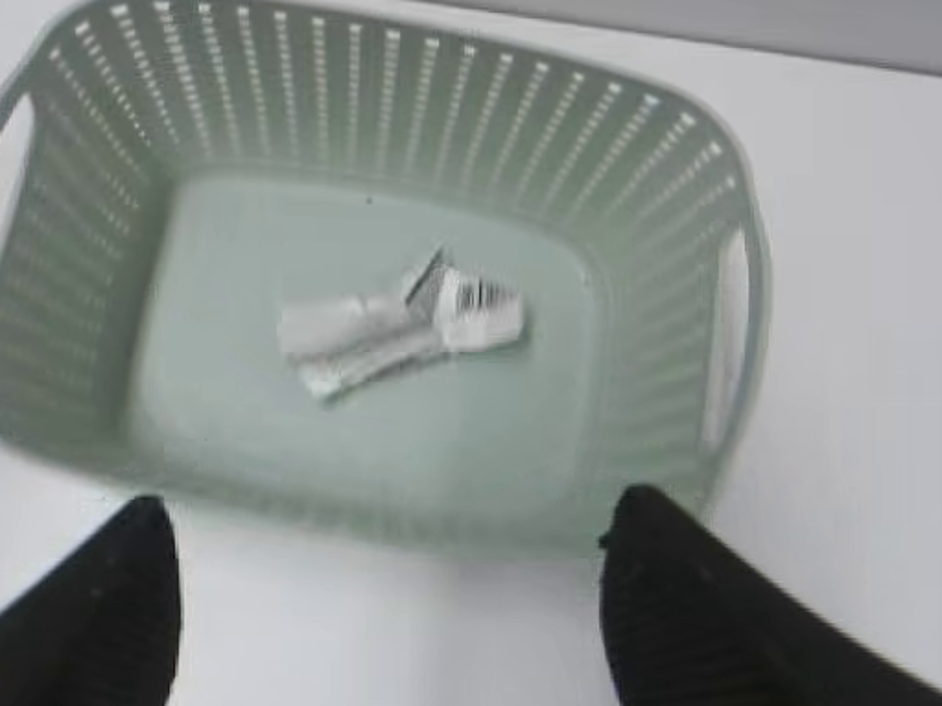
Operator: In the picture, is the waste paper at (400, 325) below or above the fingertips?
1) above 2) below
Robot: 1
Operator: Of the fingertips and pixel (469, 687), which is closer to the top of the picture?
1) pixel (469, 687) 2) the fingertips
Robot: 2
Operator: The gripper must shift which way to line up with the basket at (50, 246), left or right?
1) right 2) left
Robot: 2
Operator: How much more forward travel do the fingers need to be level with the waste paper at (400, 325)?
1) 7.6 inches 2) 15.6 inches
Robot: 1
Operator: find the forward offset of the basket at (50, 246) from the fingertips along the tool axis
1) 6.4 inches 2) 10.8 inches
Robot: 1
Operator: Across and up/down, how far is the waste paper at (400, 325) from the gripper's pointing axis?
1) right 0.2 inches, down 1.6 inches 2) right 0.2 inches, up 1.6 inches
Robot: 1
